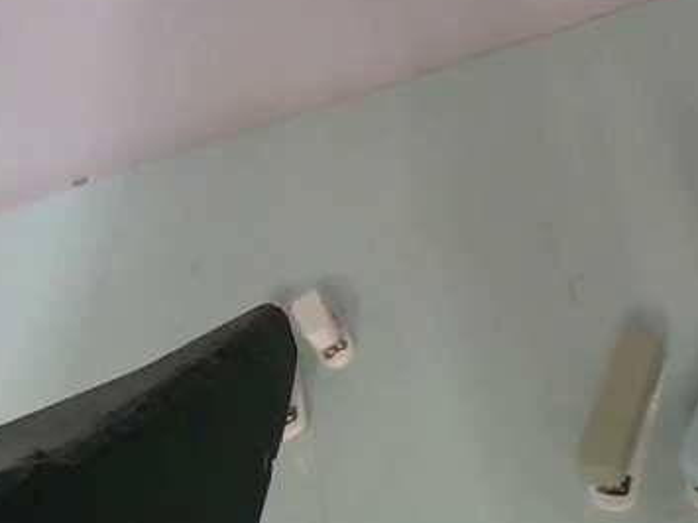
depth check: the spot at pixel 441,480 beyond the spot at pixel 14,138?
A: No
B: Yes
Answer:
A: No
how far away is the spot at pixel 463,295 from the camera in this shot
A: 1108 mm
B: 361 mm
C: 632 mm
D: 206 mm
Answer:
C: 632 mm
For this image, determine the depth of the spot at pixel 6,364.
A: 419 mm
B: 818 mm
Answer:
B: 818 mm
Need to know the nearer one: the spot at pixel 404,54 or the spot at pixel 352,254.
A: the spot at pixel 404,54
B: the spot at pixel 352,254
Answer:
B: the spot at pixel 352,254
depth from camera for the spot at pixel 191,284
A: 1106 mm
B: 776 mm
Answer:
B: 776 mm
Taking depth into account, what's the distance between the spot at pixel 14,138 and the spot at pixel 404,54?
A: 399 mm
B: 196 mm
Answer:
A: 399 mm
